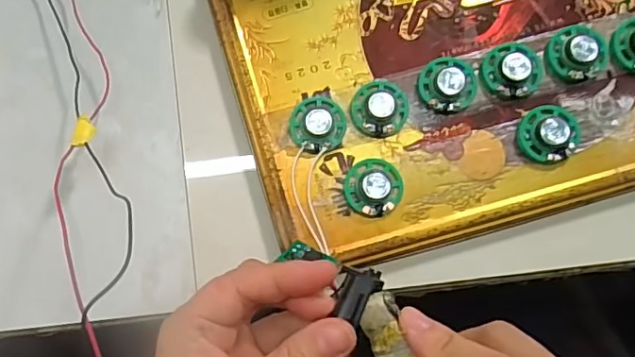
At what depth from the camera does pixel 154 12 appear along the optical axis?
0.941ft

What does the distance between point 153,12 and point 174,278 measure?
148 mm

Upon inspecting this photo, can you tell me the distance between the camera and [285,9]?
0.280 m

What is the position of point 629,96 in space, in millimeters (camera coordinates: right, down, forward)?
(152, -41, 289)

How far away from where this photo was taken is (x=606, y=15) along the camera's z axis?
0.294 meters

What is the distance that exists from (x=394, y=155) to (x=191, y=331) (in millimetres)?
132

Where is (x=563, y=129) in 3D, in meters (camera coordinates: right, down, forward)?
(0.115, -0.024, 0.275)

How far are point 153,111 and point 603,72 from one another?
23.0 centimetres

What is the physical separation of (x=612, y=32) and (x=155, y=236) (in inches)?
10.00

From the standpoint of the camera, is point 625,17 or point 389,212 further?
point 625,17

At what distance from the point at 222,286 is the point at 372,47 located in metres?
0.147

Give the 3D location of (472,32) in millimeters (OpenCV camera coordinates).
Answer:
(77, -75, 286)

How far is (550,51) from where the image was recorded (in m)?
0.285

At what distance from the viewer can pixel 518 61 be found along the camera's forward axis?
0.276 meters

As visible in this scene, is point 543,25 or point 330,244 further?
point 543,25

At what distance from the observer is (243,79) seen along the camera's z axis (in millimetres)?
273

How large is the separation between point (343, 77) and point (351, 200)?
6.4 cm

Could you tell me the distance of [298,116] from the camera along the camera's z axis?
0.267 metres

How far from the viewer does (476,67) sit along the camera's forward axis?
0.922 ft

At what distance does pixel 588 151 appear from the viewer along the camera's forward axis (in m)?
0.283

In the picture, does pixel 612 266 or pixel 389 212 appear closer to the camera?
pixel 389 212
